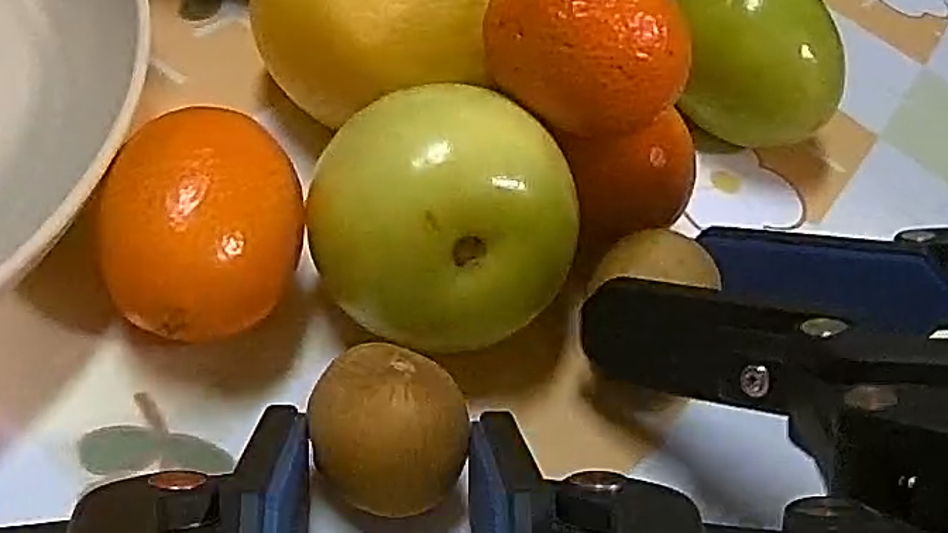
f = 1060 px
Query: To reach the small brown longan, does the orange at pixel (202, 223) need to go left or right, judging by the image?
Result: right
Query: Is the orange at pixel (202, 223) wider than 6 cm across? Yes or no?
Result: No
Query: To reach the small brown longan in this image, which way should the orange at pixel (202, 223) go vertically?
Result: down
